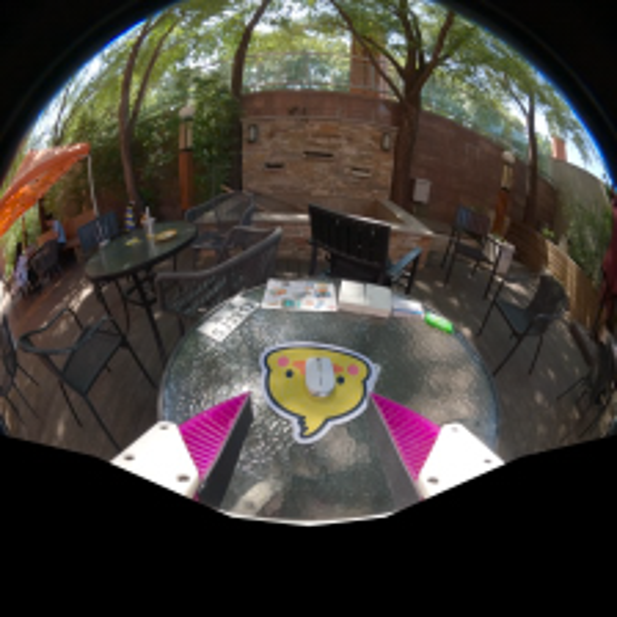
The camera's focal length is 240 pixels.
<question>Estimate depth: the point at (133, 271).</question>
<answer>I'd say 88.3 centimetres.</answer>
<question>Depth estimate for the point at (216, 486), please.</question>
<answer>I'd estimate 7.4 centimetres.</answer>
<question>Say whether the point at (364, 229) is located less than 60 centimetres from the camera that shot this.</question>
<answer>no</answer>
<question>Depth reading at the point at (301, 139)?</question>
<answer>Depth: 324.3 centimetres.</answer>
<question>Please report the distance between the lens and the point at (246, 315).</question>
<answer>62.3 centimetres or so.</answer>
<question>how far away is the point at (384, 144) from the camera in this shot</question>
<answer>Roughly 318.9 centimetres.</answer>
